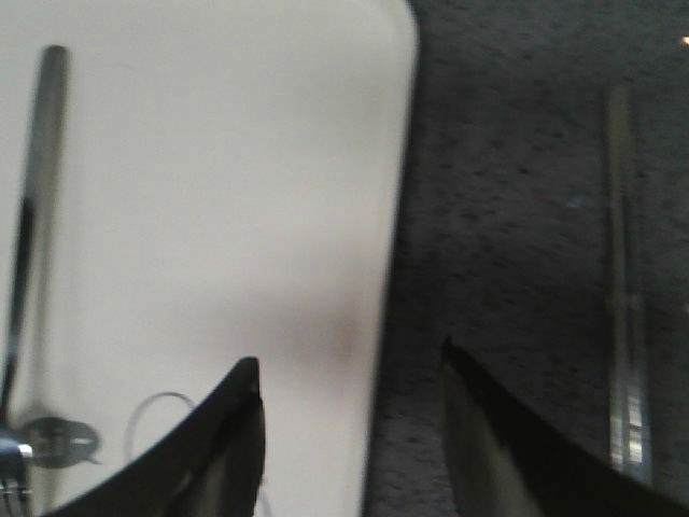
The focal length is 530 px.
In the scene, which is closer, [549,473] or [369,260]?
[549,473]

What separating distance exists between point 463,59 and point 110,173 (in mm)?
136

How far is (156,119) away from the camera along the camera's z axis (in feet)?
0.65

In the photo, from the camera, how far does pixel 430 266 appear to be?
191 mm

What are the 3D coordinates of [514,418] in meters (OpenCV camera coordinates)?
(0.027, 0.027, 0.083)

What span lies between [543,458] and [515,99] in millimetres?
149

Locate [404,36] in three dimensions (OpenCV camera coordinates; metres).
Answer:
(0.022, -0.072, 0.184)

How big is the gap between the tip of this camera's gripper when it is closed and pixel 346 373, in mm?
74

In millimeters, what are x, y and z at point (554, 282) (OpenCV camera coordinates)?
(76, 13, 189)

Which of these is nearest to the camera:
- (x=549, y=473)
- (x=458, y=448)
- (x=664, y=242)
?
(x=549, y=473)

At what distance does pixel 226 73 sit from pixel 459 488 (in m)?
0.16

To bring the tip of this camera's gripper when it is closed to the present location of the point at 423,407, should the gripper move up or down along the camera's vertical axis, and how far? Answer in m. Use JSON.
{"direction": "down", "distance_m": 0.026}

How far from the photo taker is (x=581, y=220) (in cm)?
18.9

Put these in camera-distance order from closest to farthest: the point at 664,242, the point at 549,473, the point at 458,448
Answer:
the point at 549,473, the point at 458,448, the point at 664,242

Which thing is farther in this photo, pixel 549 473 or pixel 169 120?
pixel 169 120

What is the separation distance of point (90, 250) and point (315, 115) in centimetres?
9.7

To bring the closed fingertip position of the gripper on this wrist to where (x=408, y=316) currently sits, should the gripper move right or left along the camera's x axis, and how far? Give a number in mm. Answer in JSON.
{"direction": "right", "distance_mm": 21}

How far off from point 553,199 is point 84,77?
0.584ft

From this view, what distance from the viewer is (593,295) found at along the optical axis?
18.8 centimetres

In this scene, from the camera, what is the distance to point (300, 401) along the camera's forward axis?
0.19m

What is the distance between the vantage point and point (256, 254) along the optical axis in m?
0.19

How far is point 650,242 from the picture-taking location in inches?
7.38

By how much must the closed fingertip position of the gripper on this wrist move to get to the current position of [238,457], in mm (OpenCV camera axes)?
(-20, 3, -29)

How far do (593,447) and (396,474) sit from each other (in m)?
0.07

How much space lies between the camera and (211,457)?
0.249 feet

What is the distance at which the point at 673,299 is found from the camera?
0.611ft

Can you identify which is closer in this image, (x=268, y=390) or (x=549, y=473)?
(x=549, y=473)
